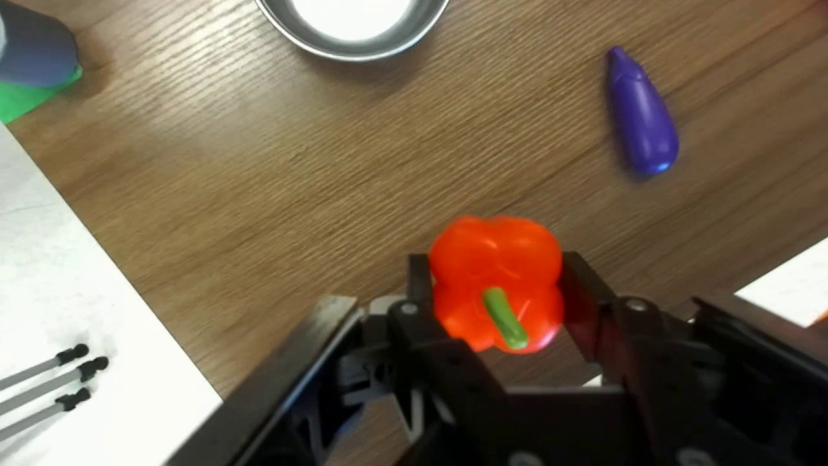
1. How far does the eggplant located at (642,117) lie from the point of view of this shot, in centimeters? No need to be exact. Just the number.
31
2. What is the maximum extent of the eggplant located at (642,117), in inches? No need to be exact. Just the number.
3
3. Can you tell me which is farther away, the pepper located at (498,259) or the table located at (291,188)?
table
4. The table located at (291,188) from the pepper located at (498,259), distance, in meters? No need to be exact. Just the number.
0.20
